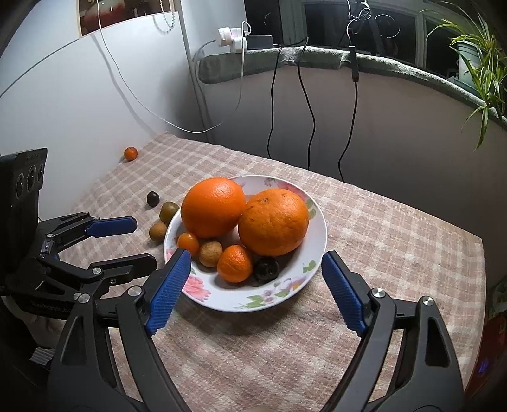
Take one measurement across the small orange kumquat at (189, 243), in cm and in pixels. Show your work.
True size ≈ 2.5 cm
Edges: (178, 236), (199, 249)
Apparent size = √((199 − 178)² + (249 − 236)²) = 25 px
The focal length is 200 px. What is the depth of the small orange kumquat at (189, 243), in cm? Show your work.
Depth = focal length × true size / apparent size = 200 × 2.5 / 25 = 20.0 cm
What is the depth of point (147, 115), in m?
0.462
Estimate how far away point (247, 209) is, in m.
0.189
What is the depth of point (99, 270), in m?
0.094
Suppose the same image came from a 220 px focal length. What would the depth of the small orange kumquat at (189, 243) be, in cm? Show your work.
Depth = focal length × true size / apparent size = 220 × 2.5 / 25 = 22.0 cm
